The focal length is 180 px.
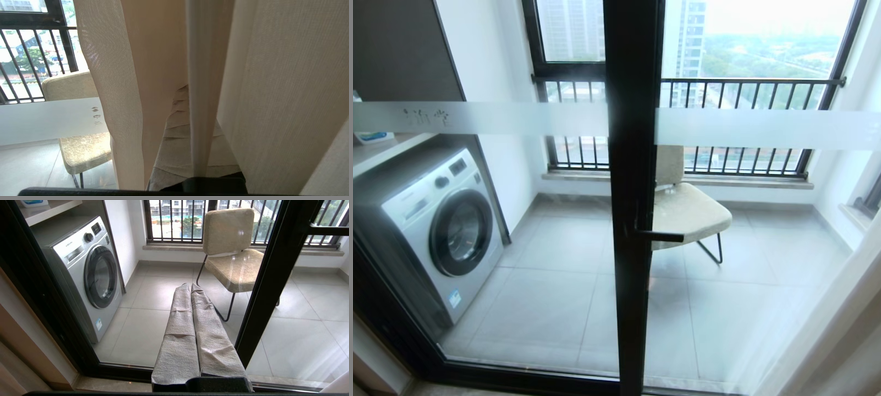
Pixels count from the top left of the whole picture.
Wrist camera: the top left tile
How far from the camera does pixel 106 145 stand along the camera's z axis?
1.25m

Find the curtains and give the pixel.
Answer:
(201,108)
